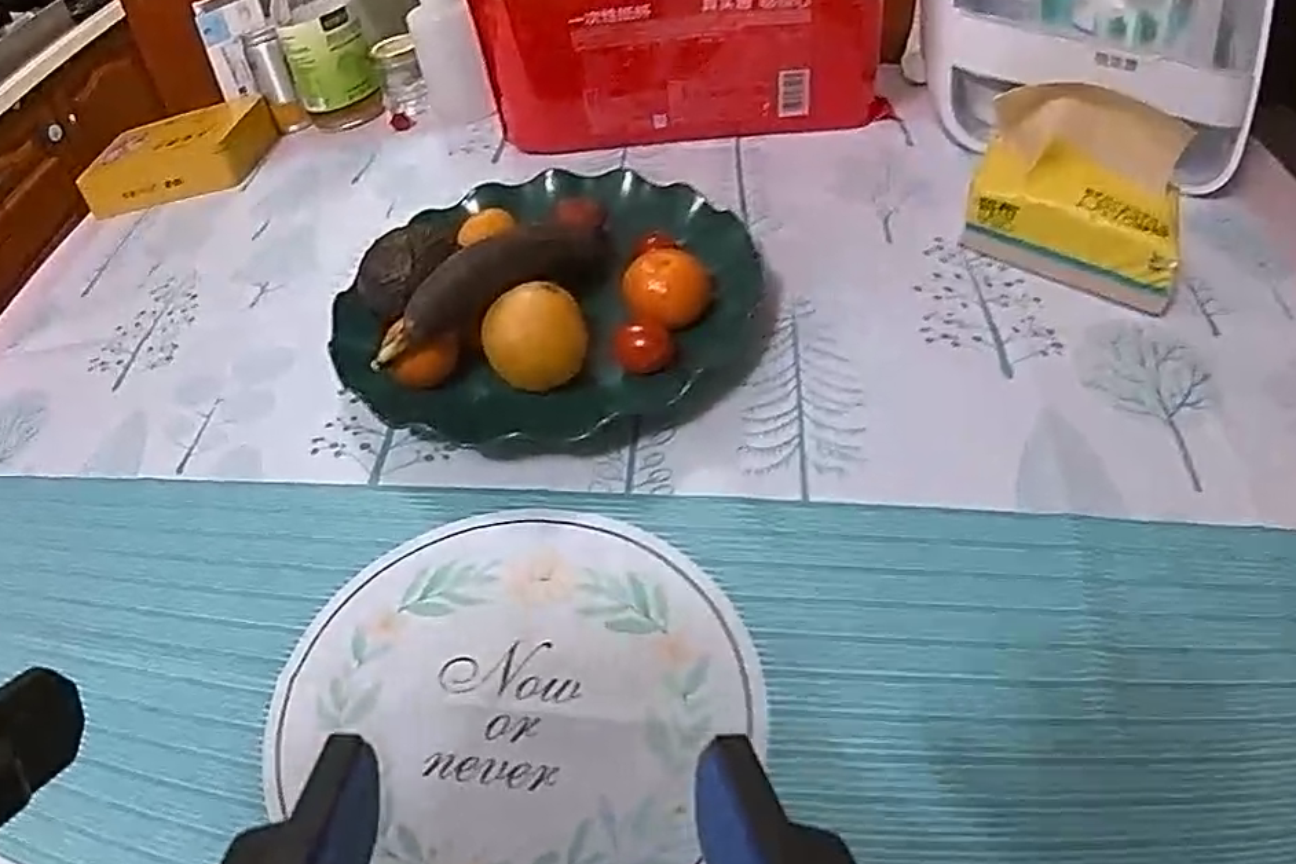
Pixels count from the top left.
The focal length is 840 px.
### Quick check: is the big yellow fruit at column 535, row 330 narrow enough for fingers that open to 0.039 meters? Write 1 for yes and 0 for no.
0

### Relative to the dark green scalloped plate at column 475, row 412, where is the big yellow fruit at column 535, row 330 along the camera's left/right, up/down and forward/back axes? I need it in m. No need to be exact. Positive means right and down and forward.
+0.03, -0.04, -0.02

